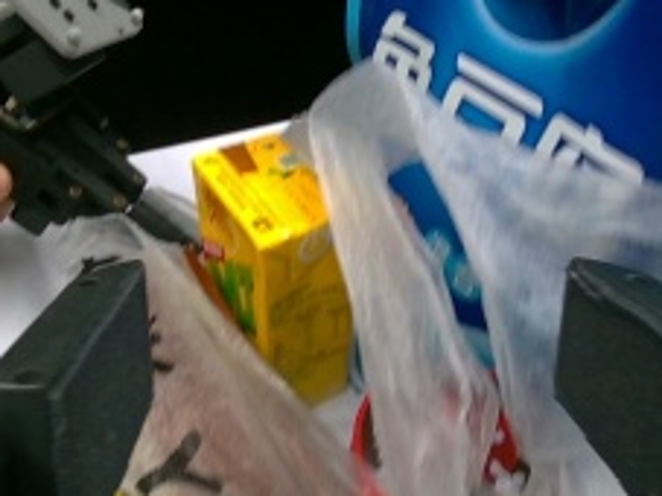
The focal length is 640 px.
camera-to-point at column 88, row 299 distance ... 83 mm.
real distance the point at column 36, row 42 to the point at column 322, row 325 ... 168 mm.
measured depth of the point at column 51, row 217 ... 280 mm.
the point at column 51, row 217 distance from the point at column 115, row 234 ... 29 mm.
